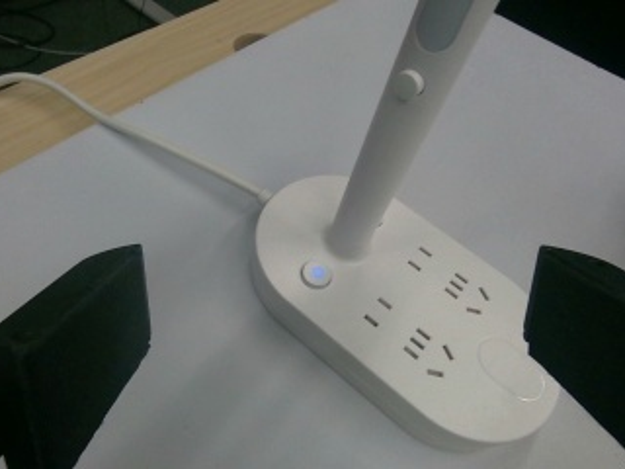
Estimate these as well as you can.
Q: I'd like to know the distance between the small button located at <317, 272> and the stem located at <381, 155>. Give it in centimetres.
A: They're about 7.6 centimetres apart.
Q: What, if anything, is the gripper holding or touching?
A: The gripper does not appear to be holding anything.
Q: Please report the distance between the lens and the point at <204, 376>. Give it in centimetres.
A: Approximately 21.3 centimetres.
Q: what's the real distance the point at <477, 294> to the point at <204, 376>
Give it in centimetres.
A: roughly 15.2 centimetres
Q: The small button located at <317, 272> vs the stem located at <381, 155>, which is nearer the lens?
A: The stem, by the look of it.
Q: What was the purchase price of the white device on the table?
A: That cannot be determined from the photo.
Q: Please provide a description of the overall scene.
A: A white device with a rounded, elongated base and an upright post stands on a pale surface, with a white cable running from it toward the left. The base has several socket openings and a round button with a bluish glow. Two dark gripper fingers are visible at the left and right edges, and a strip of light wood appears at the upper left.
